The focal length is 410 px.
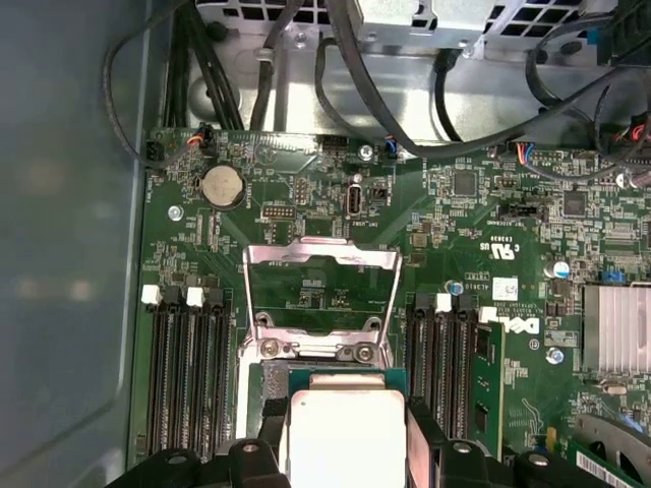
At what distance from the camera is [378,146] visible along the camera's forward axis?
0.21 metres

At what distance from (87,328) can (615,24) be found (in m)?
0.24

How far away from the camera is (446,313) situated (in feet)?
0.63

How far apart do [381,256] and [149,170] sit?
11.8cm

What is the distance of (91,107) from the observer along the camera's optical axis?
15.6 cm

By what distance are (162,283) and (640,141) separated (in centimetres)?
24.7

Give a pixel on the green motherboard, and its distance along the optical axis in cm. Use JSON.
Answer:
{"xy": [459, 218], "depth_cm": 20.6}

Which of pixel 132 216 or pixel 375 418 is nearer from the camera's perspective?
pixel 375 418

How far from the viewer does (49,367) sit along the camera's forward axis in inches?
5.47

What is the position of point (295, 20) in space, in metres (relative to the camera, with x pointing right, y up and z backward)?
(-0.015, 0.121, -0.214)

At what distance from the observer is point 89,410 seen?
165mm

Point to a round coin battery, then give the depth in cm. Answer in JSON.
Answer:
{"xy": [219, 185], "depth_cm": 19.8}

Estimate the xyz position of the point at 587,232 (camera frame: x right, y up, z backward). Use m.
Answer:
(0.137, 0.008, -0.207)

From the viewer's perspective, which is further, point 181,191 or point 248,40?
point 248,40

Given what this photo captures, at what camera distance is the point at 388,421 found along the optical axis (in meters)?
0.14

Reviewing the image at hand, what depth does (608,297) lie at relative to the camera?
0.20 metres

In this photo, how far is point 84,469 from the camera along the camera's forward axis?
165 millimetres

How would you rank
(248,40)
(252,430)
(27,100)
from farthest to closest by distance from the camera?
(248,40) > (252,430) > (27,100)

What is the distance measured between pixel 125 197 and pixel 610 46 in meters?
0.22

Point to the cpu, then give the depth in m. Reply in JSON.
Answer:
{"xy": [347, 436], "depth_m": 0.143}
